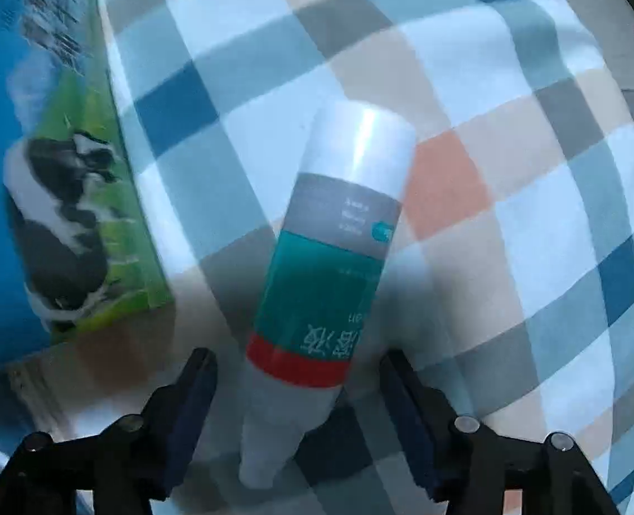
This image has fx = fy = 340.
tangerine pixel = Not found
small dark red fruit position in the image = Not in view
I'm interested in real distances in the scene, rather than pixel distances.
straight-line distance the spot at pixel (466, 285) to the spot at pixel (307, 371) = 3 inches
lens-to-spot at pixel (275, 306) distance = 4 inches
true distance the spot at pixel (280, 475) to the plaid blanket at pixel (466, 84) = 7 inches
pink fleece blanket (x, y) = Not in the image
